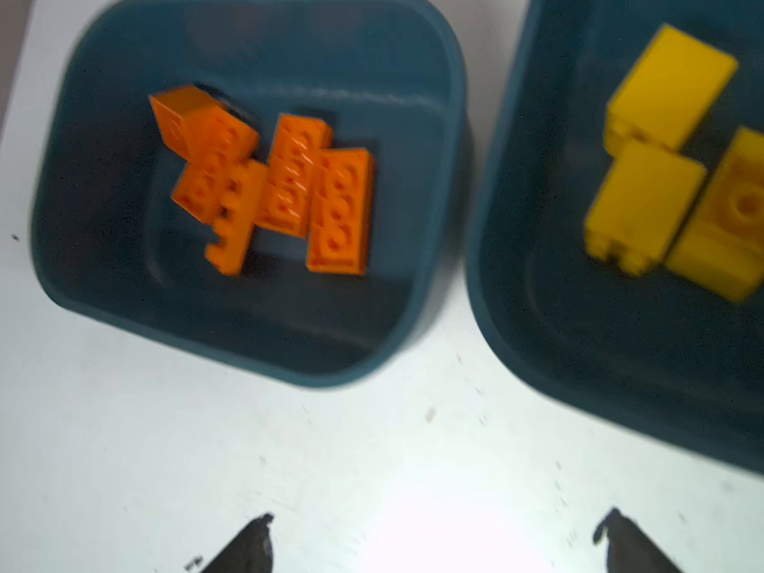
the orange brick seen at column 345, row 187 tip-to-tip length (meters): 0.067
